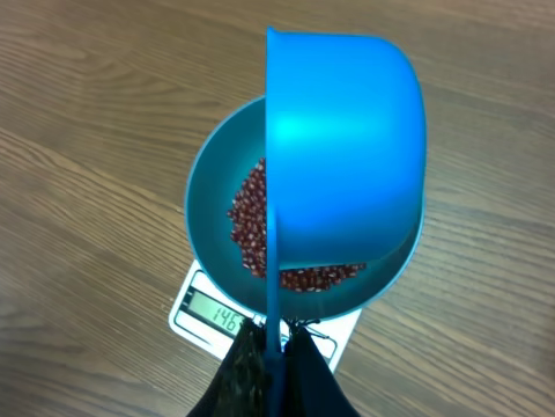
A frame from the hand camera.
Input: How far is the bowl at x=232, y=151 laterally from where the fingertips are?
Output: left by 4.4 centimeters
Input: Teleop check — nudging the hand 40 centimeters forward, would it still be short of the bowl at x=232, y=151?
Output: no
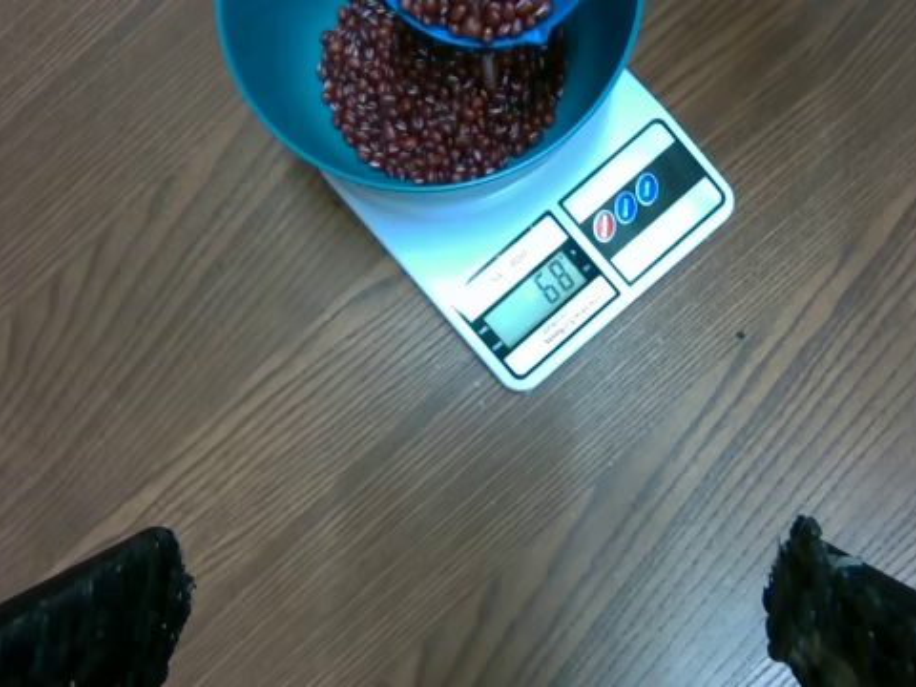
Input: How far is the display at x=556, y=283 laterally from where the fingertips are?
Output: right by 3.4 centimeters
Input: Teleop check — nudging the hand 40 centimeters forward, would it still be short of the display at x=556, y=283?
Output: no
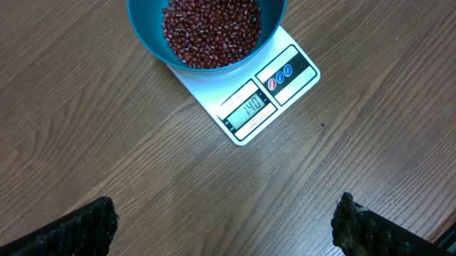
Input: How far is the display at x=252, y=106 laterally from where the fingertips are?
Output: right by 3.2 centimeters
Input: Teleop check — nudging the hand 11 centimeters forward, would it still be short of the bean-filled blue bowl at x=146, y=14?
Output: yes
